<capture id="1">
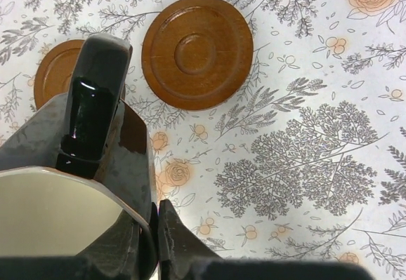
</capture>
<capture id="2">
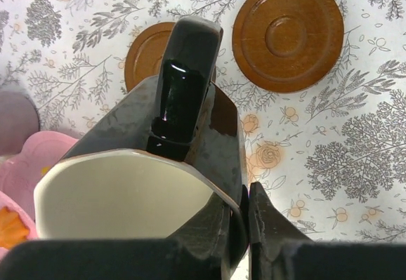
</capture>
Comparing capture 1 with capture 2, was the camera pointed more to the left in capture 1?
no
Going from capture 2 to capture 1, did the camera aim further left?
no
